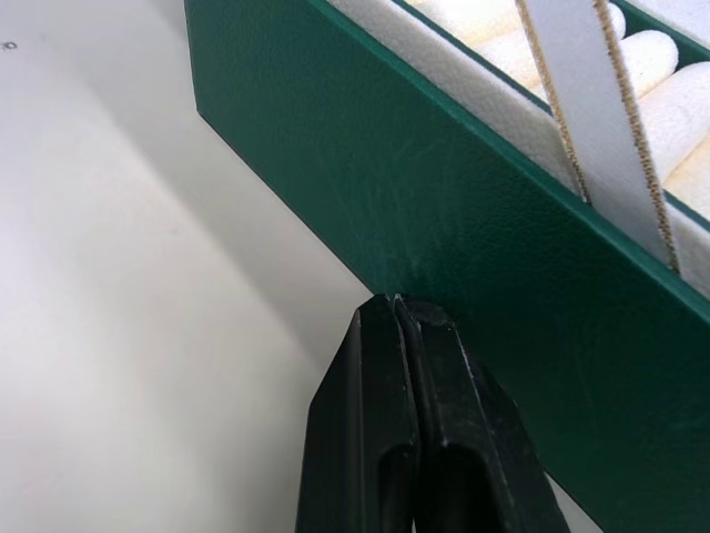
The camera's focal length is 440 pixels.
- how far away is the spot at (617, 324) from the camera in this shot
Give it in mm.
- Roughly 65 mm.
- Estimate how far from the lens the spot at (403, 242) is. Give it in mm.
- The spot at (403, 242) sits about 91 mm away.
- Is the spot at (118, 100) or is the spot at (120, 350) the farther one from the camera?
- The spot at (118, 100) is more distant.
- Who is nearer to the camera, the spot at (574, 285) or the spot at (117, 416)?
- The nearer one is the spot at (574, 285).
